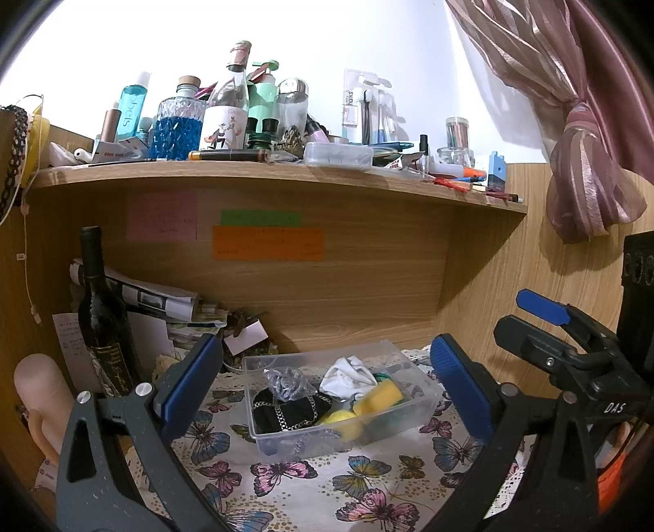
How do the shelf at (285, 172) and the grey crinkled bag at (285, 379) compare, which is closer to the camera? The shelf.
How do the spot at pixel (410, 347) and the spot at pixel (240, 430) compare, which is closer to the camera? The spot at pixel (240, 430).
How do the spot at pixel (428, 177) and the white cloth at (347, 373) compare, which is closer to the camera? The spot at pixel (428, 177).
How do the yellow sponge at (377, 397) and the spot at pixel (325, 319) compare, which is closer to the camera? The yellow sponge at (377, 397).
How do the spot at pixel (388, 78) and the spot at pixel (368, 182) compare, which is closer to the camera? The spot at pixel (368, 182).
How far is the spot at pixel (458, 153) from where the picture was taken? 39.0 cm.
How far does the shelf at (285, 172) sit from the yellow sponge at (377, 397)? 28.4 cm.
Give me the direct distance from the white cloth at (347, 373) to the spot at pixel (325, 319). 19.9 cm.
